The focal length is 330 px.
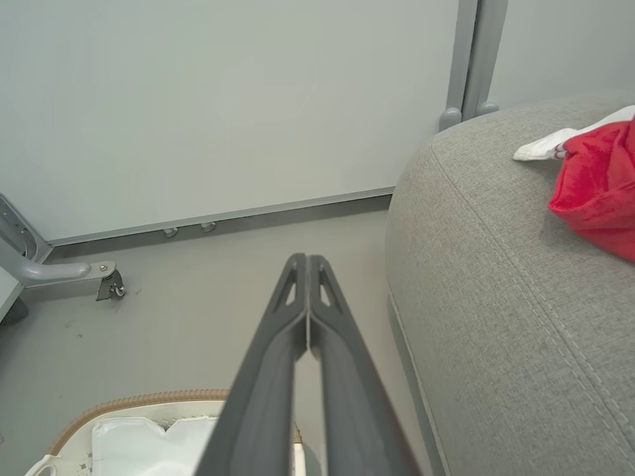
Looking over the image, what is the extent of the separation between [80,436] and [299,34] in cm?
63.4

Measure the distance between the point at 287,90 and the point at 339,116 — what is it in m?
0.109

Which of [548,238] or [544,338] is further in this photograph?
[548,238]

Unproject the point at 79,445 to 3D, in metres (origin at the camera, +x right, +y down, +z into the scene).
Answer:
(-0.280, 0.246, 0.355)

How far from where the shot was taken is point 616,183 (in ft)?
0.620

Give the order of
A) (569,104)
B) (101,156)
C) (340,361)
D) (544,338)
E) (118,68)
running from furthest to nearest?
(101,156)
(118,68)
(569,104)
(544,338)
(340,361)

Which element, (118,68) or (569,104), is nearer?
(569,104)

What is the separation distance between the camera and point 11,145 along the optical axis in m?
0.579

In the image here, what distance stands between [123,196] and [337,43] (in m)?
0.535

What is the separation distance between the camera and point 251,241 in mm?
774

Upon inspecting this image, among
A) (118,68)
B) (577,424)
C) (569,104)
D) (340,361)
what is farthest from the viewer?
(118,68)

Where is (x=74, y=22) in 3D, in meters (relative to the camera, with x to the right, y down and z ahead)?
(-0.376, -0.335, 0.463)

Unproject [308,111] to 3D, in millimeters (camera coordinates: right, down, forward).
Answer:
(-17, -235, 602)

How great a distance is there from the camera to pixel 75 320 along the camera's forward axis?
665mm

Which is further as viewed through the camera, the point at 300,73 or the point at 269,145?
the point at 269,145

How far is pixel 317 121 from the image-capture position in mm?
616

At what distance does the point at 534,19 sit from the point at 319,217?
1.766 ft

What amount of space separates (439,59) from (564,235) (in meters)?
0.456

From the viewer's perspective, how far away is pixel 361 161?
68.3cm

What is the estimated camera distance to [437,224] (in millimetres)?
311

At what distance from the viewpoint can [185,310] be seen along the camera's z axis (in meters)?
0.650

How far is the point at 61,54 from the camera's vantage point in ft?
1.605

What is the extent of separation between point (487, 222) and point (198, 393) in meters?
0.347
